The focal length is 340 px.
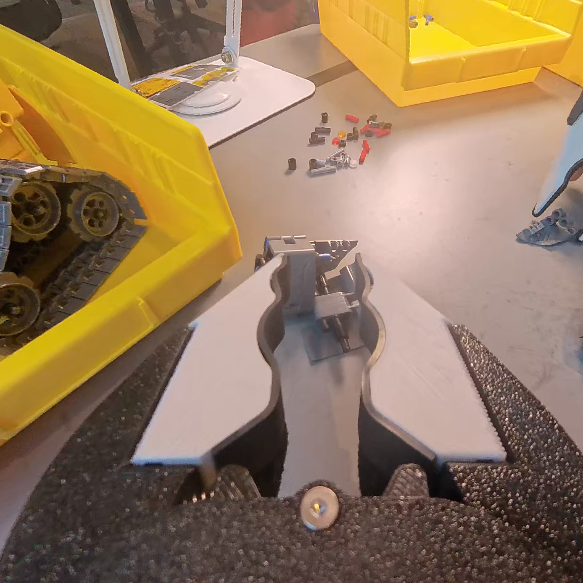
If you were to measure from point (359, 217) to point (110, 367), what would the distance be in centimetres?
20.1

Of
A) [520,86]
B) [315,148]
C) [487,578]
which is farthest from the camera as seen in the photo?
[520,86]

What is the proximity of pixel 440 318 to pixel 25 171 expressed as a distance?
212 mm

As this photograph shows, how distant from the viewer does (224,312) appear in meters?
0.103

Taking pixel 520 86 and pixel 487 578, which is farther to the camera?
pixel 520 86

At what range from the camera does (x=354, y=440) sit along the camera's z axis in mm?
172

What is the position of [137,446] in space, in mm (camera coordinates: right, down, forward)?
(-29, 29, 68)

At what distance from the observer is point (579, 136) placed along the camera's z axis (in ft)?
0.710

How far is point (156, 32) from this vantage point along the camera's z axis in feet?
6.761

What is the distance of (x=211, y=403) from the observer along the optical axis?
7.5 cm

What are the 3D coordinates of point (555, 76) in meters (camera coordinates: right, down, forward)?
(0.336, -0.272, 0.393)

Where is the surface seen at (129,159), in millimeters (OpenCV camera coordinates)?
(-105, -88, 241)

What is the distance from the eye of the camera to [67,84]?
0.245 m

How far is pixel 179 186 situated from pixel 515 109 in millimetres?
376

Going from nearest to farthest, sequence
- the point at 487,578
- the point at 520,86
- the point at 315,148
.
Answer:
the point at 487,578, the point at 315,148, the point at 520,86

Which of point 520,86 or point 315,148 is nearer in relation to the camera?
point 315,148

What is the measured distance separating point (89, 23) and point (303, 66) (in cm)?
320.0

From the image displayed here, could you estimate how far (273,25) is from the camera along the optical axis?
2064mm

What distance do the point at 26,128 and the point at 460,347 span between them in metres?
0.289

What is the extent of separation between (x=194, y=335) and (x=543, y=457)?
8.4cm

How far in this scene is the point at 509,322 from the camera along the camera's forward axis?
0.201 m

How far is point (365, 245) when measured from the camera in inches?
9.97
